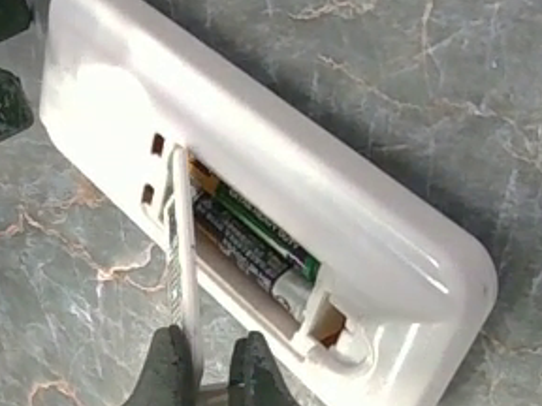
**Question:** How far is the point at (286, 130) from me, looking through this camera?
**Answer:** approximately 16.2 cm

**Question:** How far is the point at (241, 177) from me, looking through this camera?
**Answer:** approximately 16.4 cm

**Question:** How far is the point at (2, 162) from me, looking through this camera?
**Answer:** approximately 28.0 cm

